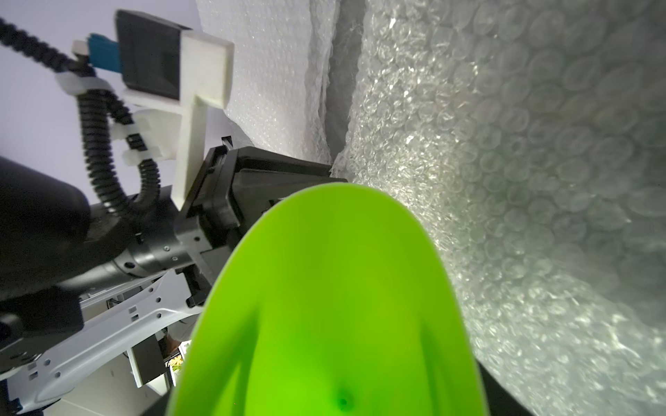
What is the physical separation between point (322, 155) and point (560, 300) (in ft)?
0.580

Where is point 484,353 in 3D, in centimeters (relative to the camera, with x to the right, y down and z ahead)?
(9.4, 8.8, 14.6)

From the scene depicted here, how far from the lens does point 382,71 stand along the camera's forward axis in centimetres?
13.8

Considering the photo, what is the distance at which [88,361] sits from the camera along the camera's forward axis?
0.964ft

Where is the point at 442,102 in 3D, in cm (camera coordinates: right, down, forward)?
(5.4, -4.6, 11.6)

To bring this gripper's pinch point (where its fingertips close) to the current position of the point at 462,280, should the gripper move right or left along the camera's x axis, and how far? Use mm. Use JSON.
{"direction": "right", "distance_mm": 77}

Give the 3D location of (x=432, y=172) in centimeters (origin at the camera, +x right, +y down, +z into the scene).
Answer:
(5.6, -1.6, 13.4)

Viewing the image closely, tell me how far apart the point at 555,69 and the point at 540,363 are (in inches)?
5.12

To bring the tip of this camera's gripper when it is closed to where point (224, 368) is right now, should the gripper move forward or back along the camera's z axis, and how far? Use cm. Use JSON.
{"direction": "back", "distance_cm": 2.7}

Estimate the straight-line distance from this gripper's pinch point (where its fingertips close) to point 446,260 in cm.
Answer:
8.8

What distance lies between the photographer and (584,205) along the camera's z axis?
0.088 meters

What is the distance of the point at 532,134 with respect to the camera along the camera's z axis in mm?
93

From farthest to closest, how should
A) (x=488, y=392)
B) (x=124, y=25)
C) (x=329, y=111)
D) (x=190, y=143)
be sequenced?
(x=329, y=111), (x=190, y=143), (x=124, y=25), (x=488, y=392)

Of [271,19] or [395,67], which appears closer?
[395,67]

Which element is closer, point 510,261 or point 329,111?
point 510,261

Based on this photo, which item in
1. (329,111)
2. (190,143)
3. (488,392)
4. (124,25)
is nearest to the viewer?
(488,392)

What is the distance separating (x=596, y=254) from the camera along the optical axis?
89mm

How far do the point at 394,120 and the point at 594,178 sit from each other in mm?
90

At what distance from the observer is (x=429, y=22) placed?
109 mm

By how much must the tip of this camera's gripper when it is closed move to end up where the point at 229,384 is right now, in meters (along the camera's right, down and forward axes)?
(-0.031, -0.002, -0.028)

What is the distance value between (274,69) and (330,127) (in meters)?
0.096

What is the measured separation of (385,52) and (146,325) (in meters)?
0.403

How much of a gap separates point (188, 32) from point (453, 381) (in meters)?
0.153

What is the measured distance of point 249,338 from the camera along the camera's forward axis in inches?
3.23

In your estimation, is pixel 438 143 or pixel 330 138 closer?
pixel 438 143

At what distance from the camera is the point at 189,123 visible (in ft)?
0.379

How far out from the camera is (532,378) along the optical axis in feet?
0.416
